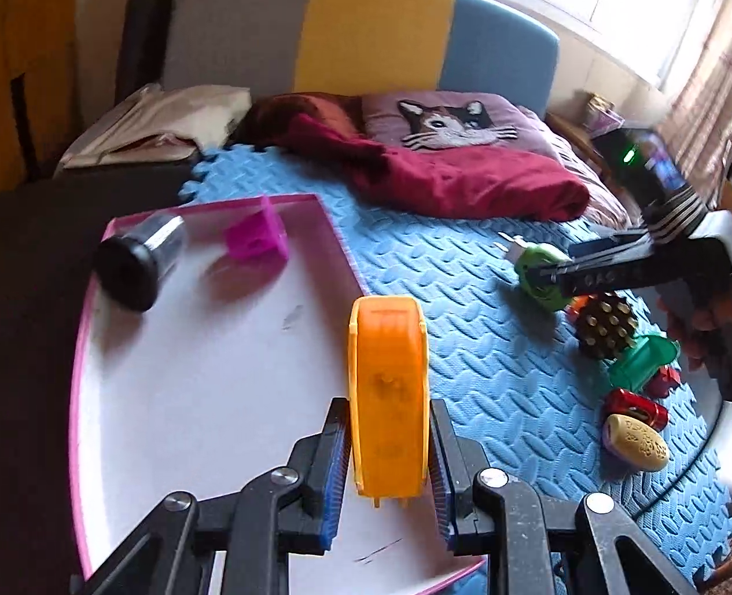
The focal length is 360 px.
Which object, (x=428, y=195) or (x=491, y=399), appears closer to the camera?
(x=491, y=399)

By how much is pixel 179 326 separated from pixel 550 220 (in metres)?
0.446

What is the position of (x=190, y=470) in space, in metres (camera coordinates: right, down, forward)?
(-0.097, 0.092, 0.159)

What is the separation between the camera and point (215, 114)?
1.730ft

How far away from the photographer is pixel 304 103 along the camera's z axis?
1.744 feet

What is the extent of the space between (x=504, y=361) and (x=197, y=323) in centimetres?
22.6

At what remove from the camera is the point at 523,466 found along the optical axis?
19.7 cm

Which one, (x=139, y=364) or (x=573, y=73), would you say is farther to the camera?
(x=573, y=73)

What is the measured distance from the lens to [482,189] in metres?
0.382

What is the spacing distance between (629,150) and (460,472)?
0.661 feet

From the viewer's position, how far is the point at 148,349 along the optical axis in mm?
201

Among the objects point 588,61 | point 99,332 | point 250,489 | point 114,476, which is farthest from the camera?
point 588,61

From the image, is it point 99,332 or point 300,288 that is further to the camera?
point 300,288

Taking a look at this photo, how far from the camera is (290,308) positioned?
0.813ft

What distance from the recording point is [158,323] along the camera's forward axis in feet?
0.710

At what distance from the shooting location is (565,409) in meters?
0.234

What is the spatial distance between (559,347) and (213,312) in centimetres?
28.3

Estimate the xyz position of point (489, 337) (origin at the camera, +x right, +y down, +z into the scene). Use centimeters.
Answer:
(9.8, 3.1, 27.0)

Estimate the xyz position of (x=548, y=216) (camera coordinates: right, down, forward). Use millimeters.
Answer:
(236, -108, 413)

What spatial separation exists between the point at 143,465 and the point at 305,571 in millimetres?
104

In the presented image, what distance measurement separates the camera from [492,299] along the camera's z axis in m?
0.301

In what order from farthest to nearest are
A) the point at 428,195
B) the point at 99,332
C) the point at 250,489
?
the point at 428,195 > the point at 99,332 > the point at 250,489

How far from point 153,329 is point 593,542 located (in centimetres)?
25.4
